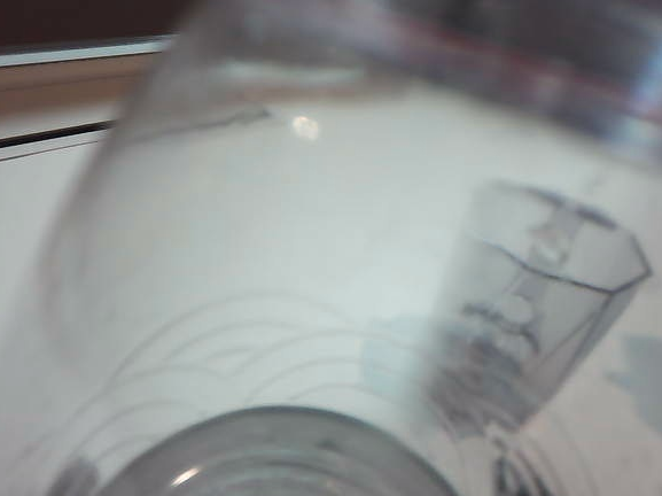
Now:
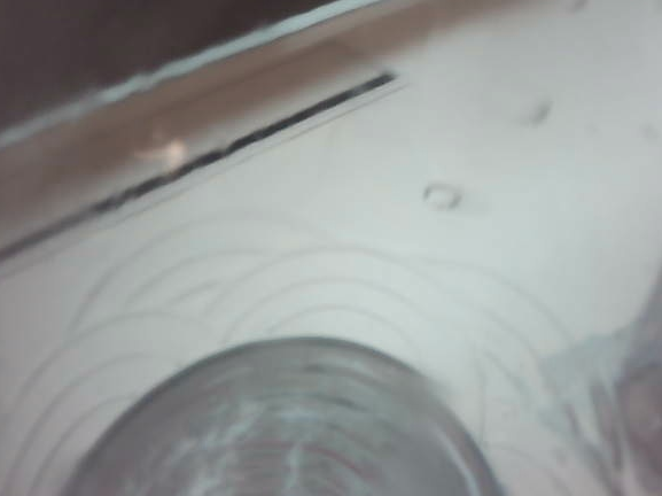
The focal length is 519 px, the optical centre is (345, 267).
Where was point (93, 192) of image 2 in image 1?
out of view
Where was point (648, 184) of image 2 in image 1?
[464, 212]
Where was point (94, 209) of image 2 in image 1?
out of view
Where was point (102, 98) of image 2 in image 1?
out of view
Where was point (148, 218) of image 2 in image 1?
out of view
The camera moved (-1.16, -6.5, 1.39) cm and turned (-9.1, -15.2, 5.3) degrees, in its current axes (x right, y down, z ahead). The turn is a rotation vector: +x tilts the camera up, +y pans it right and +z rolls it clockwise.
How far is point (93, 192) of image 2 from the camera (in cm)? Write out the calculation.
Same point in image 1: out of view, so can't triangulate
Depth by eye: about 39.1 cm
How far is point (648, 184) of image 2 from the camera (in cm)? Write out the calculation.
Same point in image 1: (464, 212)
Lens distortion: small
Without the rotation = (464, 212) rotated by (9.1, 15.2, -5.3) degrees = (619, 96)
Shift in y = 96 - 184 = -88 px
Pixels from centre = 96 - 267 = -171 px
Depth = (focal length * move down - pixels from centre * move ahead) / shift = (519 * (-6.5) - (-171) * 1.39) / (-88) = (-3373.5 - (-237.69)) / (-88) = -3135.81 / (-88) = 35.6 cm
